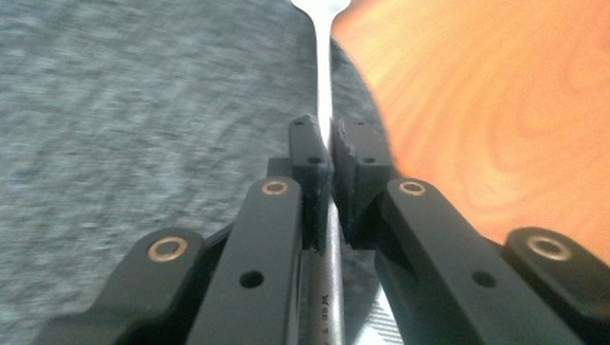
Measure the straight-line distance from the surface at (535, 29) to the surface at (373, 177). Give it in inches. 7.6 inches
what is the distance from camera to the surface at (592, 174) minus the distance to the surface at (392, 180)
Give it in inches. 4.0 inches
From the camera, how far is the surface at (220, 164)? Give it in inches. 5.5 inches
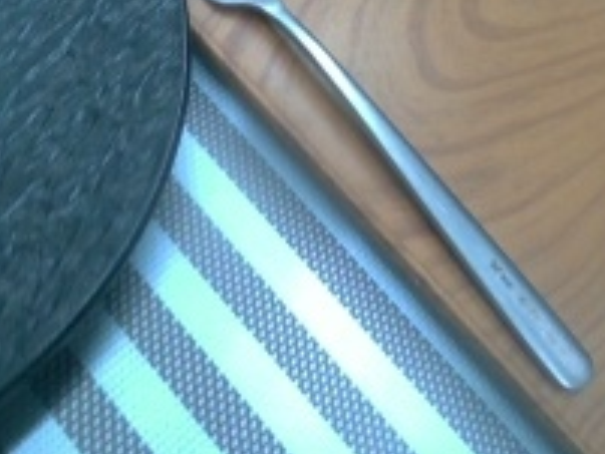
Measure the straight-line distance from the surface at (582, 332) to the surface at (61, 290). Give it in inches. 5.2 inches
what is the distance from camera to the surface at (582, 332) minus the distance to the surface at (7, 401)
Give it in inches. 1.6 inches
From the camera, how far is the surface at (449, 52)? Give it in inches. 7.8 inches
